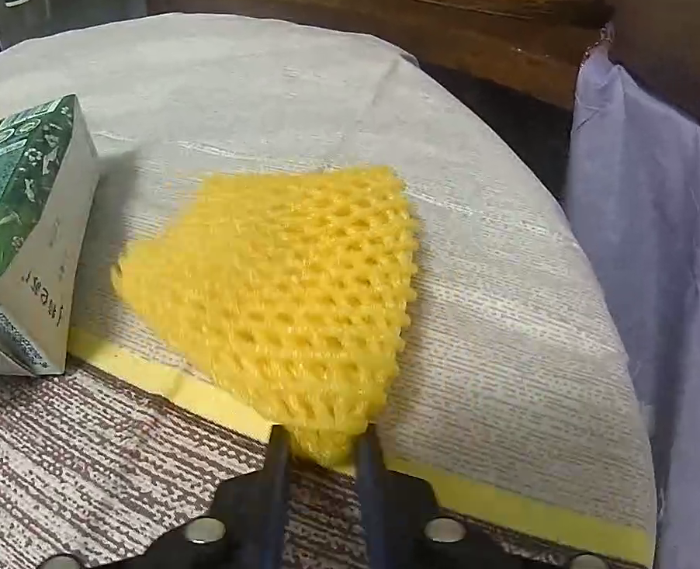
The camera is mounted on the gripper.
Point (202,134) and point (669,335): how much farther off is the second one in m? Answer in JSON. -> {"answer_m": 0.102}
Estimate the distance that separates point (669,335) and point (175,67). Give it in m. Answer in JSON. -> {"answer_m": 0.432}
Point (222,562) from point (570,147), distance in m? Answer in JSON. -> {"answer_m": 0.372}
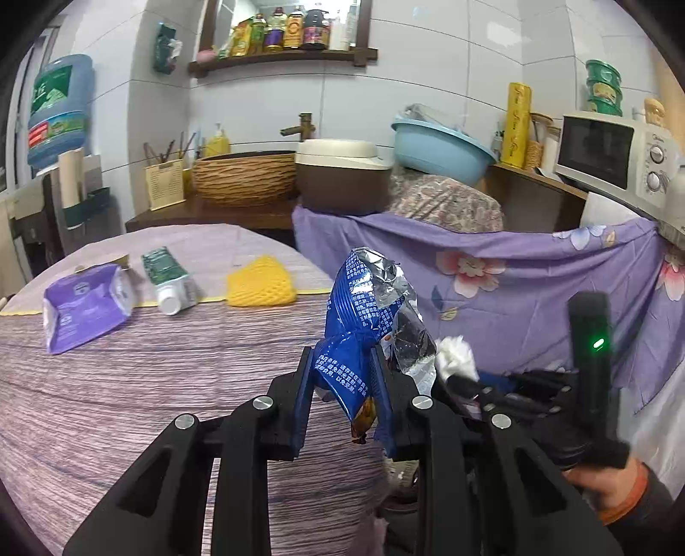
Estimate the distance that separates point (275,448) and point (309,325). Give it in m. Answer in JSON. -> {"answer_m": 0.226}
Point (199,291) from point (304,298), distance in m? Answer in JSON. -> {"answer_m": 0.149}
